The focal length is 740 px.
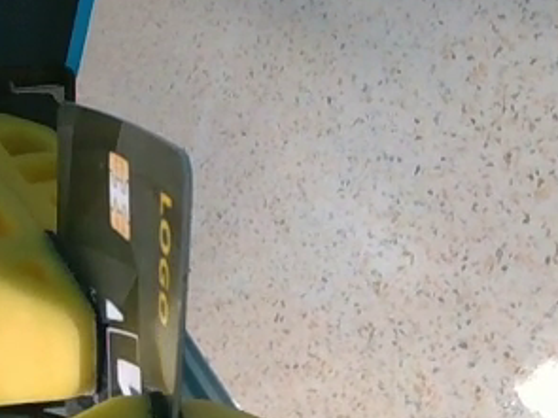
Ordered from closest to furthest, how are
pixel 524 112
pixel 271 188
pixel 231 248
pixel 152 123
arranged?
pixel 524 112 < pixel 271 188 < pixel 231 248 < pixel 152 123

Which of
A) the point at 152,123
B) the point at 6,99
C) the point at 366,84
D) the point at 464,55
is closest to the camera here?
the point at 6,99

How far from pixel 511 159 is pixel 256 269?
0.602 ft

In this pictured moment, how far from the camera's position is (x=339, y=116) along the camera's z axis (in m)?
0.388

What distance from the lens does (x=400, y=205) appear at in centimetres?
35.2

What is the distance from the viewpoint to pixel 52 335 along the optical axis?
0.369 feet

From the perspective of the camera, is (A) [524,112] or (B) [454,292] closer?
(A) [524,112]

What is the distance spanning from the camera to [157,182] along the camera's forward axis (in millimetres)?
87

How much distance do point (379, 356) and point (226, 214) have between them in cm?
15.3

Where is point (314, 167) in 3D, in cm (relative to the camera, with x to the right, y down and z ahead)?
(1.8, -2.3, 40.3)

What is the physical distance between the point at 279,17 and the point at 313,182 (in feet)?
0.340

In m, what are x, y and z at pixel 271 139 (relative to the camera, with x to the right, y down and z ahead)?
(-0.005, -0.041, 0.437)

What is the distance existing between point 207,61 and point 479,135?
0.237 meters

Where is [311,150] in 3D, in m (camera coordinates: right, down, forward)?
(0.016, -0.032, 0.407)

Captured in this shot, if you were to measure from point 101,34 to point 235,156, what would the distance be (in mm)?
274

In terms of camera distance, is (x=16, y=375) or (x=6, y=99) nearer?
(x=16, y=375)

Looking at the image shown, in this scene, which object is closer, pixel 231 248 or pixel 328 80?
pixel 328 80

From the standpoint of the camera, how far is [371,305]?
36.5cm

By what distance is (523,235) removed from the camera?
11.78 inches

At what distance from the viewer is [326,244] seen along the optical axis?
394mm

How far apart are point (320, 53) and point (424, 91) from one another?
0.079 metres

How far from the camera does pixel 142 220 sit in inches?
3.64

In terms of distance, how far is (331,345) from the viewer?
1.269 feet
